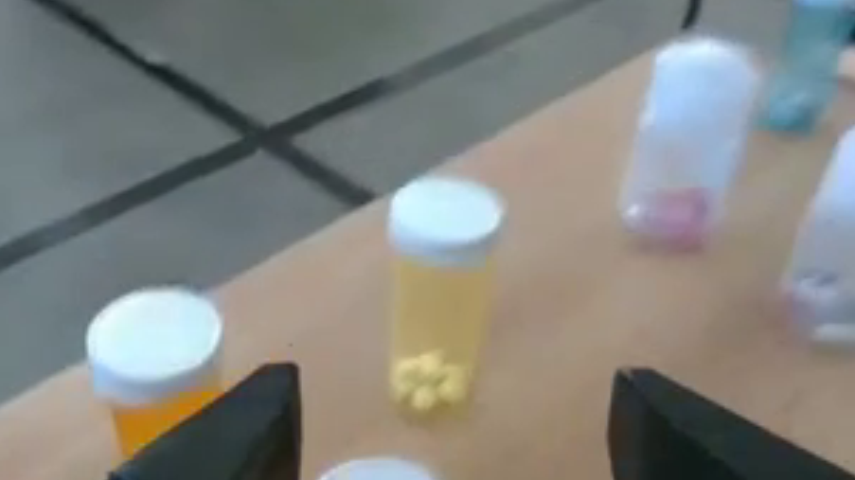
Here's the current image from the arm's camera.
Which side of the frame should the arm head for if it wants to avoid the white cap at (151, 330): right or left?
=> right
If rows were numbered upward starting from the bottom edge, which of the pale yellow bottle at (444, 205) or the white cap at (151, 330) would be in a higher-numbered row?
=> the pale yellow bottle
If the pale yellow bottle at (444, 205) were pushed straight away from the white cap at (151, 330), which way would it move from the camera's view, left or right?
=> right
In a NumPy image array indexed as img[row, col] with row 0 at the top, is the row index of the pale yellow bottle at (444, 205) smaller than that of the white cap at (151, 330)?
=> yes
